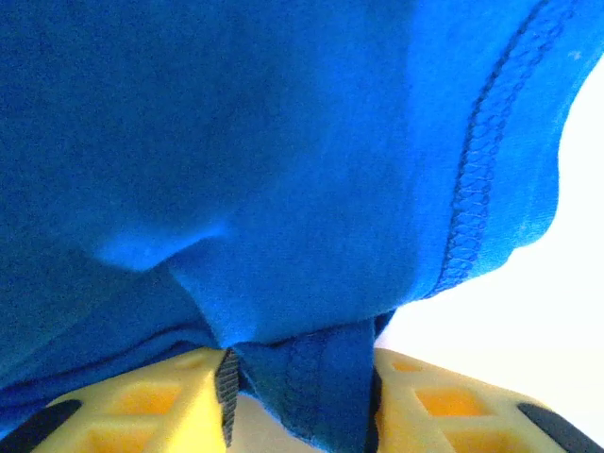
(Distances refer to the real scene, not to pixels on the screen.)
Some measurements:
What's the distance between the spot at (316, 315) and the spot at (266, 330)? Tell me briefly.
Close to 1.2 centimetres.
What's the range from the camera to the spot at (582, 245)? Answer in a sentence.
I'd say 10.5 centimetres.
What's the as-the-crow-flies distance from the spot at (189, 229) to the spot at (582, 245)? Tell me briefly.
Around 10.8 centimetres.
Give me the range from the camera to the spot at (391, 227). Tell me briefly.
Estimated at 8.2 centimetres.
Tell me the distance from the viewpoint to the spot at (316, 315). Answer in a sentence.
The camera is 8.9 centimetres from the spot at (316, 315).
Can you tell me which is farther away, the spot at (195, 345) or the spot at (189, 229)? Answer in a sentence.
That's the spot at (195, 345).
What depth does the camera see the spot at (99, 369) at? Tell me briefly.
Roughly 9.1 centimetres.
